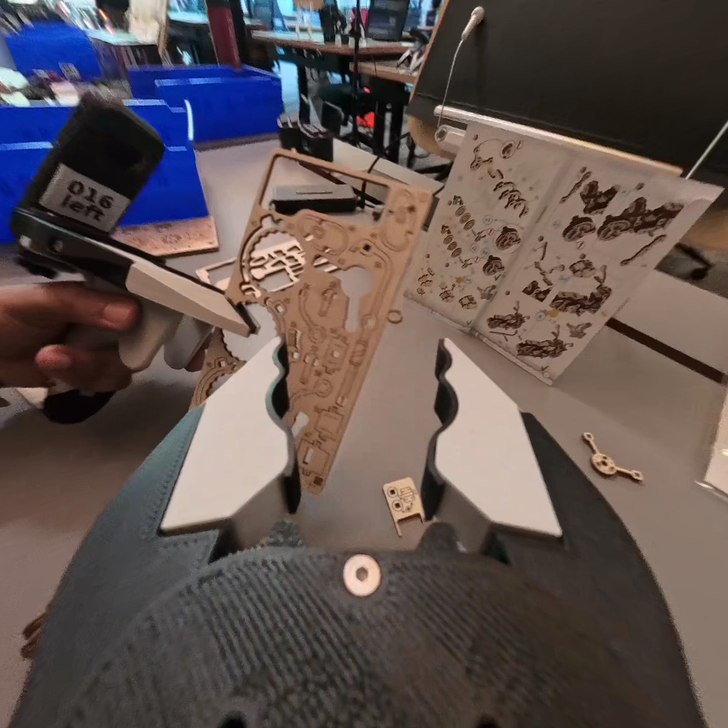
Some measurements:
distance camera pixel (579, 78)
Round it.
About 23 centimetres.

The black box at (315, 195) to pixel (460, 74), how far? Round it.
About 26 centimetres.

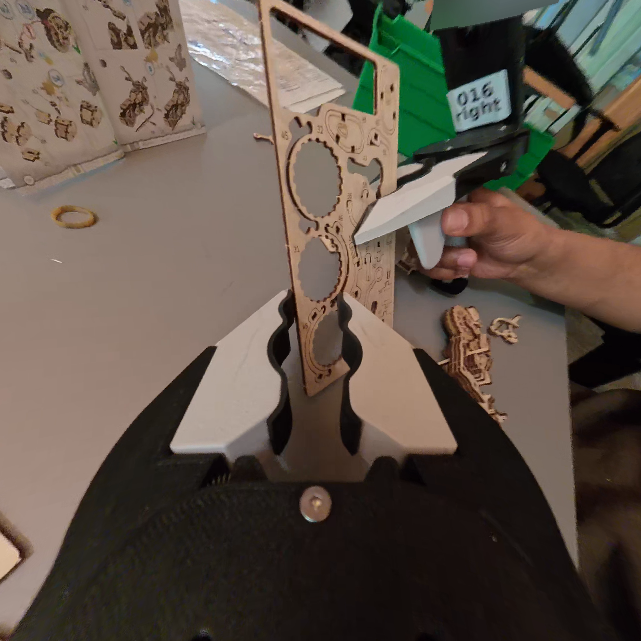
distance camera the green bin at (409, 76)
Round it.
About 34 centimetres.

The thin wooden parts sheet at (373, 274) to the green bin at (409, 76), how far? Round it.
About 33 centimetres.

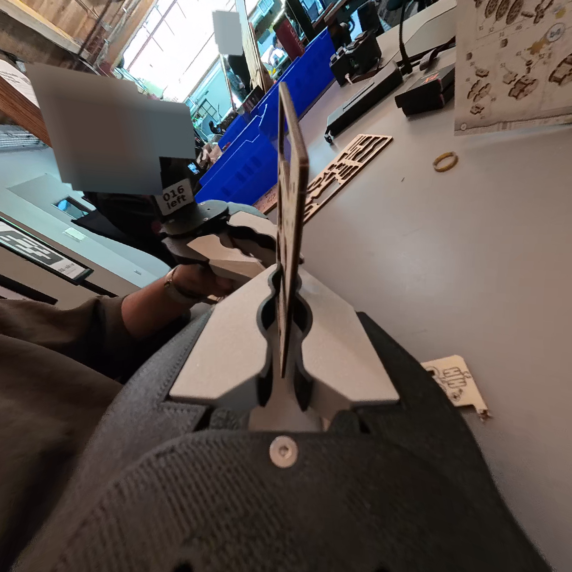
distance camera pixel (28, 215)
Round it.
About 317 centimetres.

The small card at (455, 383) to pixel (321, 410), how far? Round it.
About 9 centimetres.

